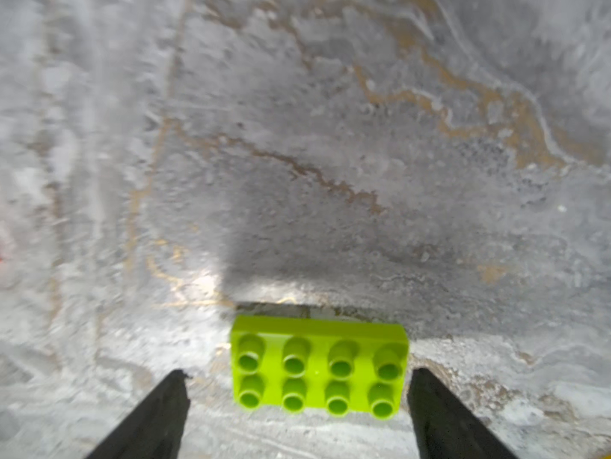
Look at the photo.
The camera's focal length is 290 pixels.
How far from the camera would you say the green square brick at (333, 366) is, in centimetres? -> 10.0
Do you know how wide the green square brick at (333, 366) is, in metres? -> 0.032
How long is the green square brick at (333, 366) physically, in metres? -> 0.059
